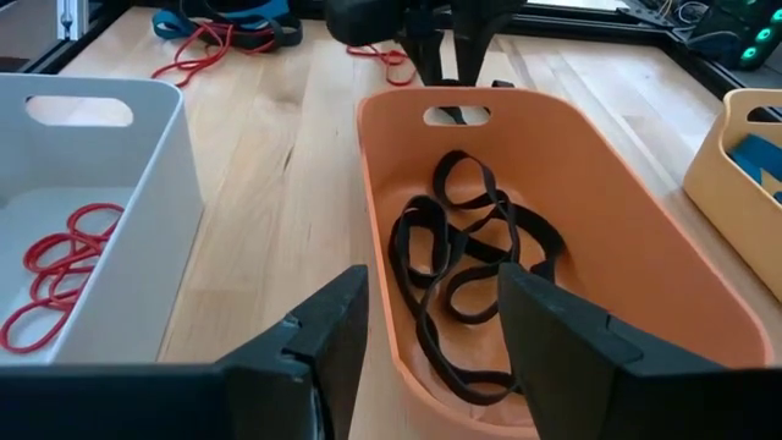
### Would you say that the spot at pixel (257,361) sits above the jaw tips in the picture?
No.

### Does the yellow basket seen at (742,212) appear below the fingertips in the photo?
No.

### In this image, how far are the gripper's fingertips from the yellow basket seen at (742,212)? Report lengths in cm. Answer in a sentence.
The distance separating the yellow basket seen at (742,212) from the fingertips is 29.1 centimeters.

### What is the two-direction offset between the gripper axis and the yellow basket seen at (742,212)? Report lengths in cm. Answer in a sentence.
Move the gripper 23.7 centimeters to the right and 3.7 centimeters down.

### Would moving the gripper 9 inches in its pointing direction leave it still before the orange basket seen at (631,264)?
no

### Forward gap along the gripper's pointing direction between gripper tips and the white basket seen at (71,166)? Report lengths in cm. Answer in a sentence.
To be level with the white basket seen at (71,166), the gripper must still advance 15.9 centimeters.

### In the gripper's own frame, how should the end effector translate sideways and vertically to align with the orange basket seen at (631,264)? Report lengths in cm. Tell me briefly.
Go 11.8 centimeters to the right and 4.1 centimeters down.

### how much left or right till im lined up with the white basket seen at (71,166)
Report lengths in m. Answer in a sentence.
Measured left/right from the fingertips, the white basket seen at (71,166) sits 0.221 meters to the left.

